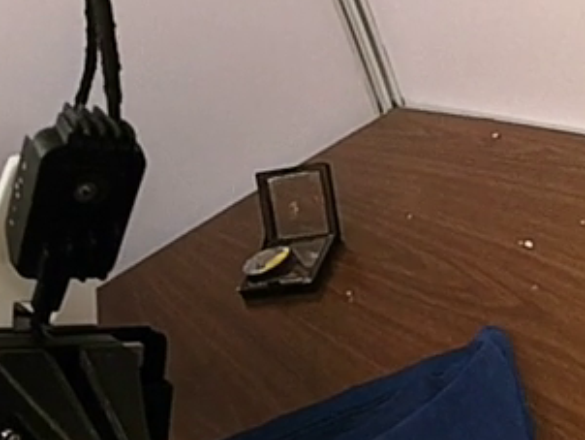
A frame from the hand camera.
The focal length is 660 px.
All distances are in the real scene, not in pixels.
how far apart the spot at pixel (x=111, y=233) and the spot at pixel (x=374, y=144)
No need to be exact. They're about 57 centimetres apart.
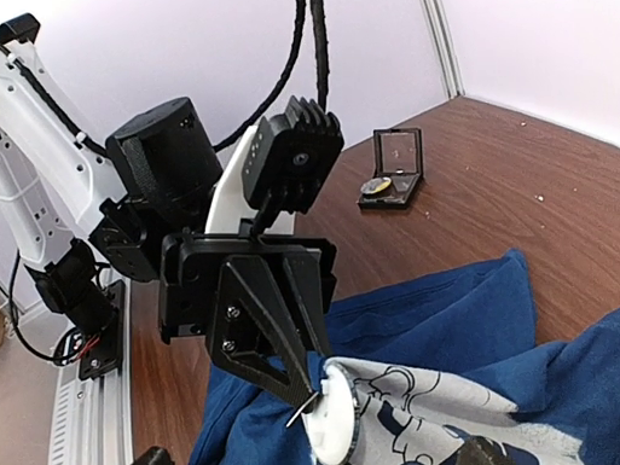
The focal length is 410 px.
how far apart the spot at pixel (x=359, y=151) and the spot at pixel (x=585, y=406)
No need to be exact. They're about 56 centimetres apart.
